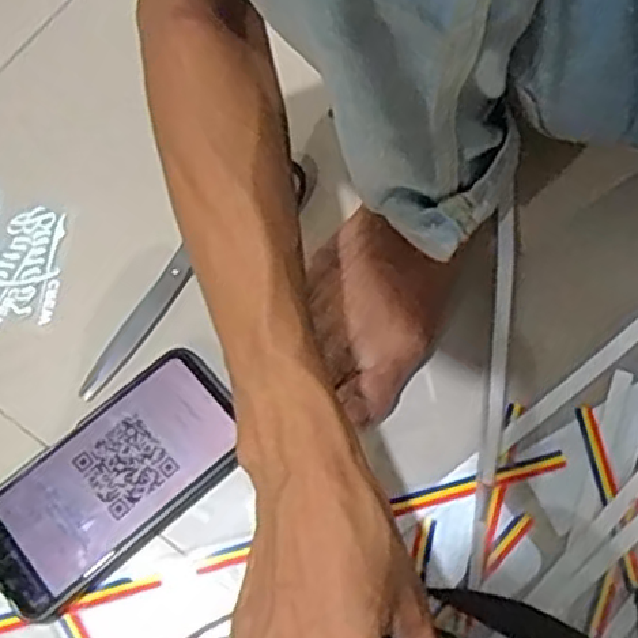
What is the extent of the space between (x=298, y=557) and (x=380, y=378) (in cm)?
16.0

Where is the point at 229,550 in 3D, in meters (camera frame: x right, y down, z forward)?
(-0.052, 0.133, 0.474)

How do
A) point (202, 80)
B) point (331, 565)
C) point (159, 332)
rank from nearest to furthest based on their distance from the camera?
point (331, 565), point (202, 80), point (159, 332)

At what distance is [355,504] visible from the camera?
35.3 cm

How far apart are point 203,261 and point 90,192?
20.9 cm

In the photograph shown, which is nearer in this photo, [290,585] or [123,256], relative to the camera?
[290,585]

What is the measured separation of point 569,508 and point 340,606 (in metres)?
0.195

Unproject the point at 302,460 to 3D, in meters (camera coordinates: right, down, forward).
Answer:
(-0.007, 0.061, 0.355)

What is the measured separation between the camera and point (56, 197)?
1.857ft

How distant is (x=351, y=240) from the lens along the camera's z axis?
511 mm

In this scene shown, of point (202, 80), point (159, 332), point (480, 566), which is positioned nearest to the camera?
point (202, 80)

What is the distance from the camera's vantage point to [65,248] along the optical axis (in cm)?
55.4

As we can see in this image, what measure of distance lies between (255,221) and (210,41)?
0.283 feet

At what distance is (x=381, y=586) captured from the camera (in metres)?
0.344

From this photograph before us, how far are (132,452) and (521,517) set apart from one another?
22.8 centimetres

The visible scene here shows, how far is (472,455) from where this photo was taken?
0.483m

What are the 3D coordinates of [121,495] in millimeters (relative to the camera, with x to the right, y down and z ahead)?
(-115, 103, 476)

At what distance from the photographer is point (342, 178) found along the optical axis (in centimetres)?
55.8

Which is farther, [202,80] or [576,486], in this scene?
[576,486]

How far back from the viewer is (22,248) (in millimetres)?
554

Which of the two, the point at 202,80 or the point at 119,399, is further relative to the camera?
the point at 119,399

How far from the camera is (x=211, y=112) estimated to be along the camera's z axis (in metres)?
0.387

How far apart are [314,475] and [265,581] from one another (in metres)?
0.051
